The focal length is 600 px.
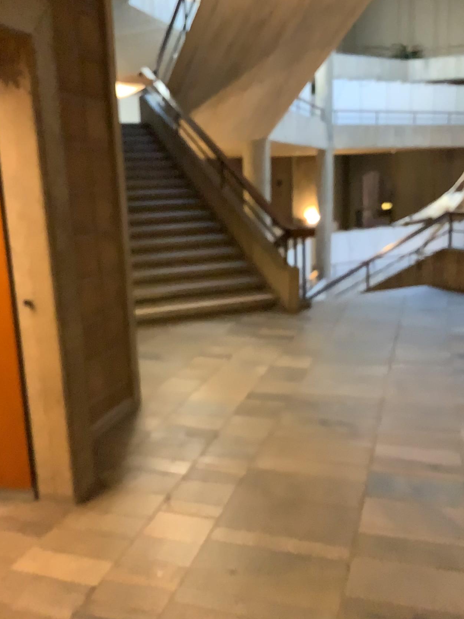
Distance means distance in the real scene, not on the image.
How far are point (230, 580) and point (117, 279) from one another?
2063 millimetres

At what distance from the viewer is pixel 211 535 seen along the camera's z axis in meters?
2.58

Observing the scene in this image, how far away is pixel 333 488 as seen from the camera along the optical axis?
293 cm

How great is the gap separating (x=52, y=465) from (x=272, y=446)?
1201 mm

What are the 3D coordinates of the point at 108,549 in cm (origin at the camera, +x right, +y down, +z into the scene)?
(-51, 100, 252)

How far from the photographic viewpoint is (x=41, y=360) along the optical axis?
9.01 feet

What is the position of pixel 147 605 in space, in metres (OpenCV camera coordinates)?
(-0.31, 1.07, 2.18)

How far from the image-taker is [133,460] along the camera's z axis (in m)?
3.29

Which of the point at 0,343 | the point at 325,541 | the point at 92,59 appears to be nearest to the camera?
the point at 325,541

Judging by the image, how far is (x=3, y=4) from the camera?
2260mm

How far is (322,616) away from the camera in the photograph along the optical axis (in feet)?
6.87

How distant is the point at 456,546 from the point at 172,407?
2.05 meters

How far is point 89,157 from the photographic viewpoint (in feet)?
11.2

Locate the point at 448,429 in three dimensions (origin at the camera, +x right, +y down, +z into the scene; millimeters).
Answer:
(1244, 693, 3504)

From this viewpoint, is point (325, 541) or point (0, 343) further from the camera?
point (0, 343)

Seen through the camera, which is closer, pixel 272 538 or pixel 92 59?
pixel 272 538

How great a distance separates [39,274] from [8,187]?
39 centimetres

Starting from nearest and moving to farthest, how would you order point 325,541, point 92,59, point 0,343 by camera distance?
point 325,541 < point 0,343 < point 92,59

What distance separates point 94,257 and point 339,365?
6.98ft

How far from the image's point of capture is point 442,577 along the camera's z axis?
2271 mm

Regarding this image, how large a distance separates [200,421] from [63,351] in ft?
4.28

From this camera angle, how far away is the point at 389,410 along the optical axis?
3811 mm
